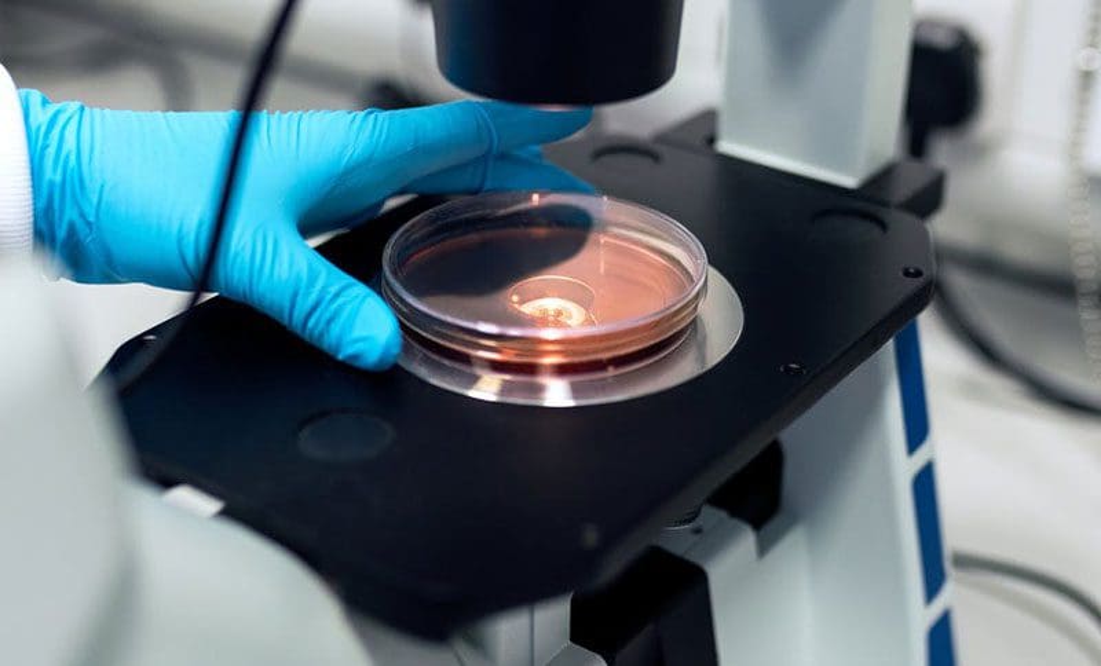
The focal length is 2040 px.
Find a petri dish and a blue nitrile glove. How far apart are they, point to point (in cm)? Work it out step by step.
Petri dish: at (545, 284), depth: about 62.5 cm
Blue nitrile glove: at (277, 198), depth: about 61.6 cm
Gap in the image plane: about 8.5 cm
Depth gap = 62.5 - 61.6 = 0.9 cm
Straight-line distance = sqrt(gap in the image plane^2 + depth gap^2) = sqrt(8.5^2 + 0.9^2) = 8.5 cm
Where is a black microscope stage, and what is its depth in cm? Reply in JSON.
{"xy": [527, 468], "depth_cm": 54.1}
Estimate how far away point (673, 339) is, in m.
0.592
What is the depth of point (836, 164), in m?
0.705
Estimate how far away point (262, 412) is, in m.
0.560
